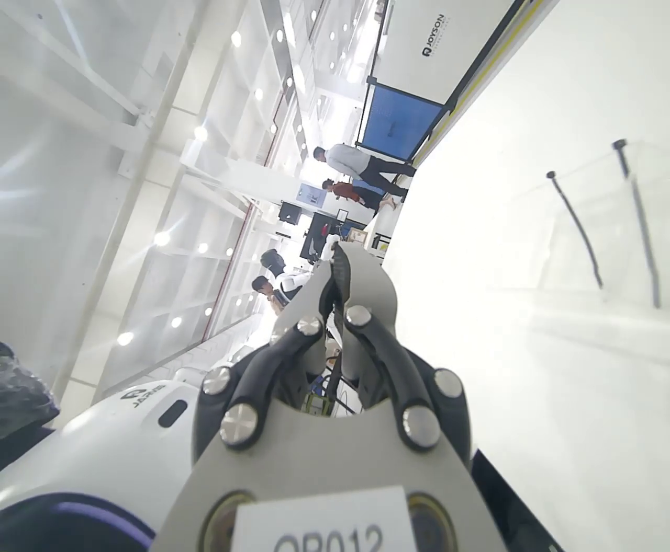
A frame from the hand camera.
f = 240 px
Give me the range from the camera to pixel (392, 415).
In this image, the depth of pixel (392, 415) is roughly 61 mm.
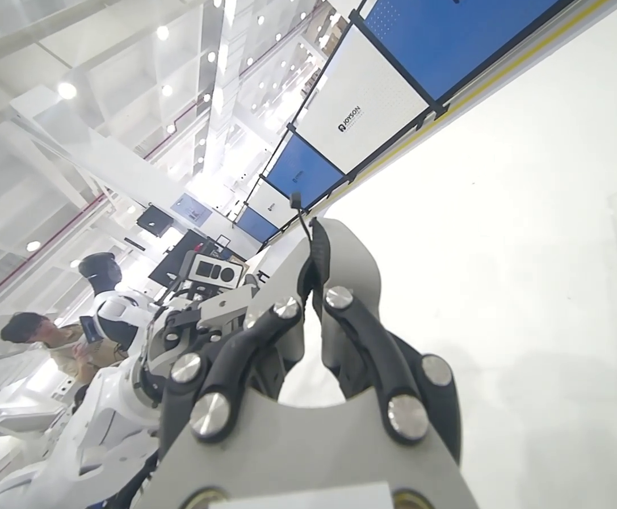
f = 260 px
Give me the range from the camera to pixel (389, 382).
In this image, the depth of pixel (389, 382) is roughly 63 mm.
